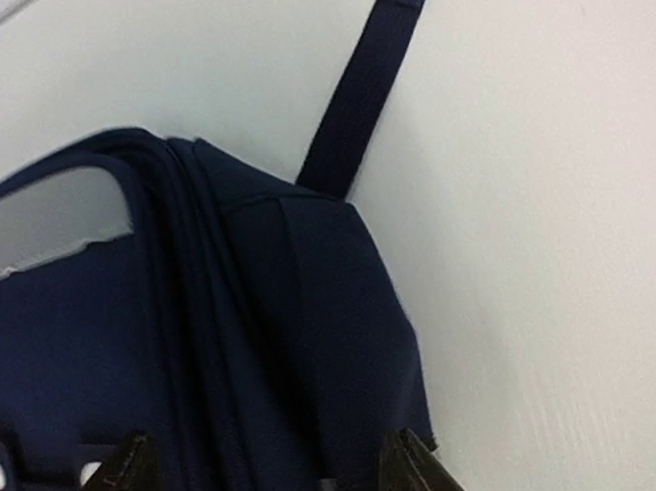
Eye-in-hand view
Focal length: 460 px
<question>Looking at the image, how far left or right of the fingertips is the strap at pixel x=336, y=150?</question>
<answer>Centering the tool tip on the strap at pixel x=336, y=150 calls for a sideways translation of 0.9 in to the right.</answer>
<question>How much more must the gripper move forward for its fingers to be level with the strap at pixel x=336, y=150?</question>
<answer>The gripper's remaining advance to be level with the strap at pixel x=336, y=150 is 5.2 in.</answer>
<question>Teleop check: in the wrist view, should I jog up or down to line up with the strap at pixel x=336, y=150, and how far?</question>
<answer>Looking through the wrist camera, the vertical separation between the gripper's forward line and the strap at pixel x=336, y=150 is 1.0 in up.</answer>
